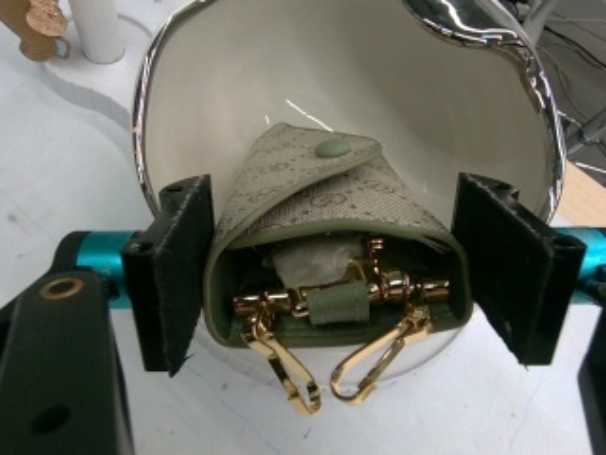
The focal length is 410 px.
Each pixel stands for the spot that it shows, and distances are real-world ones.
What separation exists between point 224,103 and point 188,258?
0.085 metres

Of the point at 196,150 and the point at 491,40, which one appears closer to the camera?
the point at 491,40

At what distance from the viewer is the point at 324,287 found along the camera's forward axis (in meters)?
0.089

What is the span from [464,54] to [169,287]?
0.109 m

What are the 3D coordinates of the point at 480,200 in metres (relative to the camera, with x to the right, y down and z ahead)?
(0.039, -0.006, 0.092)

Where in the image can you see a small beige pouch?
(326, 203)

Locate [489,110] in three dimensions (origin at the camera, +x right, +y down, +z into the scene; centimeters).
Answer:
(5.8, -3.6, 12.7)

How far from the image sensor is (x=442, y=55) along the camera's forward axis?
0.131m

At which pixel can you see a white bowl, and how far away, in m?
(345, 86), 0.160 m

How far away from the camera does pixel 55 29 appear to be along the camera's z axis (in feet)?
0.600

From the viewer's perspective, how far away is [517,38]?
11.2 cm

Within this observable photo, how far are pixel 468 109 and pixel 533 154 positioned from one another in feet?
0.086

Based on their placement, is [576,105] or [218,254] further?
[576,105]

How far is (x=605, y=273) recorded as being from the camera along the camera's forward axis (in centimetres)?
7.5

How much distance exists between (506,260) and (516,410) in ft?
0.464

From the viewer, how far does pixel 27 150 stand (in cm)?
19.2

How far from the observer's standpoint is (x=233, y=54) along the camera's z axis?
148 mm

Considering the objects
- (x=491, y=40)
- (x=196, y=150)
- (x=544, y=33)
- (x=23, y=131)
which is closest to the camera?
(x=491, y=40)

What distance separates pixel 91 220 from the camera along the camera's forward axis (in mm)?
183
